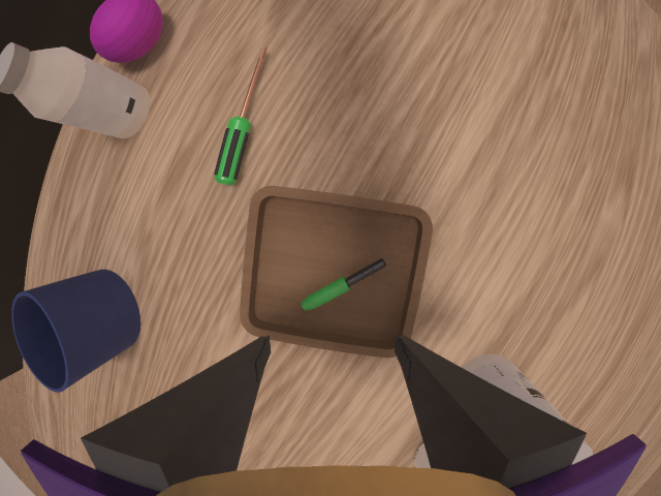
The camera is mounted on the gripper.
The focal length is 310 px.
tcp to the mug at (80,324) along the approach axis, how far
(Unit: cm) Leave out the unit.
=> 3.5
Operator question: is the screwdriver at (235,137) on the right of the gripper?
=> Nope
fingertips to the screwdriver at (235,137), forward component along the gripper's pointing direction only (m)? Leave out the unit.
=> 0.083
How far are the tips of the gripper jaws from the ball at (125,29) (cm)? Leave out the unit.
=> 26.3
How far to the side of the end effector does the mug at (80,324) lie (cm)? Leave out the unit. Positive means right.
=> -18.1
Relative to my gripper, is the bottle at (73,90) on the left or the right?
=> left
